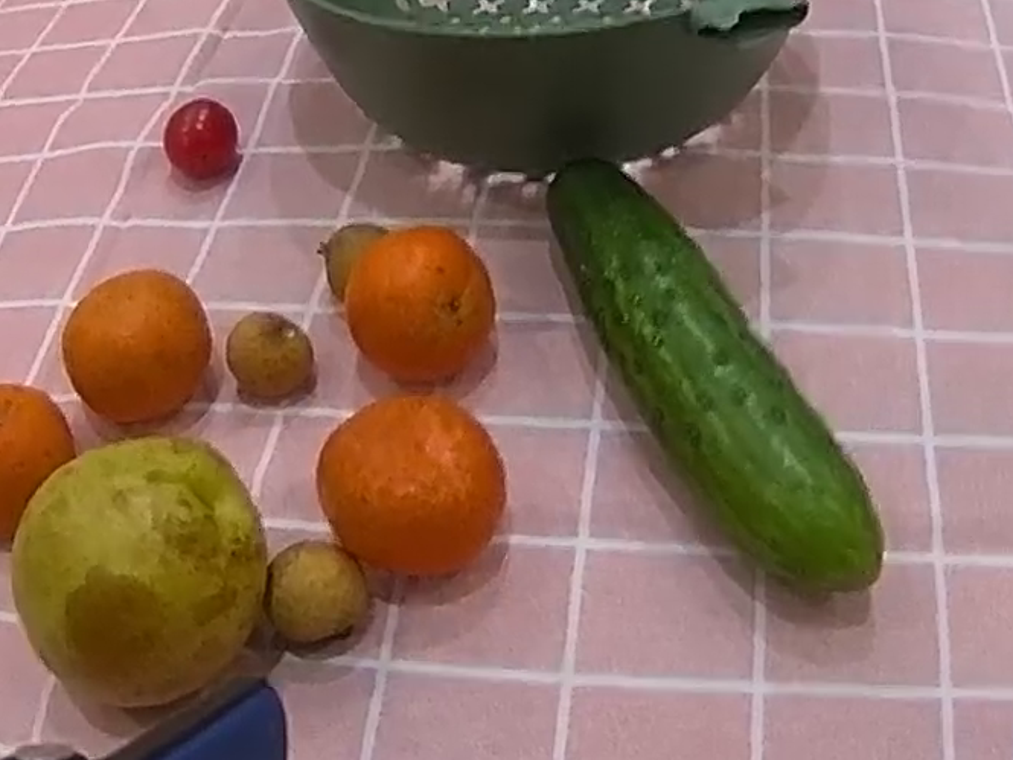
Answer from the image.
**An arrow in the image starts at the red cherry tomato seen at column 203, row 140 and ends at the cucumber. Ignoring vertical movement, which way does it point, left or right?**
right

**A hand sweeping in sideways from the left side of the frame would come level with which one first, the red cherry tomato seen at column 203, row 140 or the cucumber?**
the red cherry tomato

